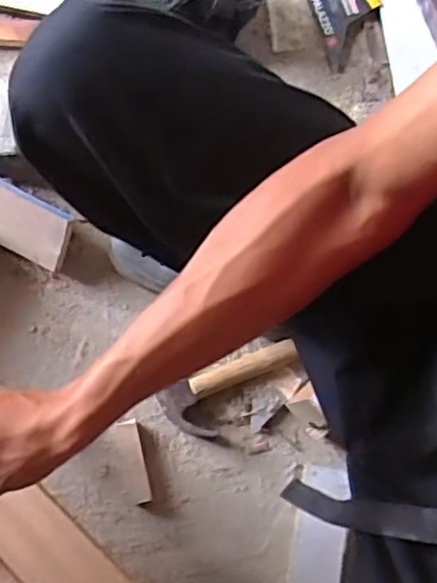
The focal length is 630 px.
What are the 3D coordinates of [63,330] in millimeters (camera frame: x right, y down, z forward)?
(-211, 52, 832)

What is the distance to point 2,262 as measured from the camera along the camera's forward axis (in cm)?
84.5

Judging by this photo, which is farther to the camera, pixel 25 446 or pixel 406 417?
pixel 406 417

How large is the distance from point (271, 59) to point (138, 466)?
2.017 feet

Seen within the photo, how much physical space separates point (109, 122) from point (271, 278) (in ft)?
0.47

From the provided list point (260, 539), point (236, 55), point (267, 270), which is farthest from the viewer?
point (260, 539)

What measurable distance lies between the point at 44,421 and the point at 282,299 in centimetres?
18.2

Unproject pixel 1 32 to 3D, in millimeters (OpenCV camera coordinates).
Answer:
(-318, -379, 903)

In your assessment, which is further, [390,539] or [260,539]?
[260,539]

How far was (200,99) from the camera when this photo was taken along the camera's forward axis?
0.42 meters

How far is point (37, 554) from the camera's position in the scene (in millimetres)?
610

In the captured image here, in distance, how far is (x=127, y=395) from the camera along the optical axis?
0.42m

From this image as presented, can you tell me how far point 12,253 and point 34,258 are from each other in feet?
0.15

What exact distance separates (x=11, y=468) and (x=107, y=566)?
0.861 feet

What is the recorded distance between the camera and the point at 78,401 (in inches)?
16.53

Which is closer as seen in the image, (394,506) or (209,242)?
(209,242)

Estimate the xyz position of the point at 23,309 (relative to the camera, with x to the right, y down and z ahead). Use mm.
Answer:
(-271, 25, 848)

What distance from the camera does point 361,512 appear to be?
19.43 inches

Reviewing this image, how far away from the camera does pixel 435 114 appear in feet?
1.08

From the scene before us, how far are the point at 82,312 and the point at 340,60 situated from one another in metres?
0.53

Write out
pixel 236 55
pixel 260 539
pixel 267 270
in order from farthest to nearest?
pixel 260 539, pixel 236 55, pixel 267 270

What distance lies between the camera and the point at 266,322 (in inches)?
16.67

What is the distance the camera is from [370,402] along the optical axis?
1.641ft
